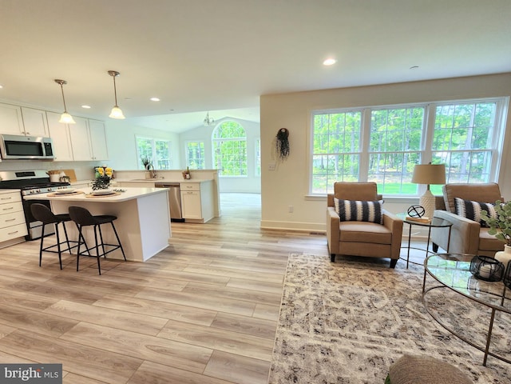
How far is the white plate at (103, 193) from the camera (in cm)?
280.7
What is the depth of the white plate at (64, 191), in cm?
298.6
